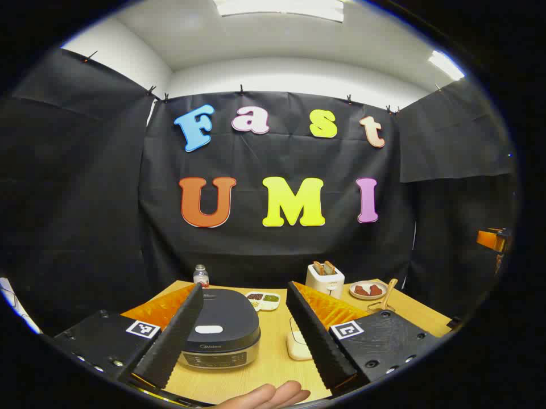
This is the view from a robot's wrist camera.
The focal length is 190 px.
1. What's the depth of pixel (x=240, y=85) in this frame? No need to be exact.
Looking through the camera, pixel (x=240, y=85) is about 101 centimetres away.
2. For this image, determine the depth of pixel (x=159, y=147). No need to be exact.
The distance from the camera to pixel (x=159, y=147) is 87 centimetres.
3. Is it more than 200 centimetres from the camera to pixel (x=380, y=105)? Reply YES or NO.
NO.
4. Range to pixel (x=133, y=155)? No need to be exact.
Along the camera's viewing axis, pixel (x=133, y=155) is 76 centimetres out.
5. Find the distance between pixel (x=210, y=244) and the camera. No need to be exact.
Measured from the camera, pixel (x=210, y=244) is 88 centimetres away.
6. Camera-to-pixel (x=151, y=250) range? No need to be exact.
In camera coordinates, pixel (x=151, y=250) has a depth of 83 centimetres.
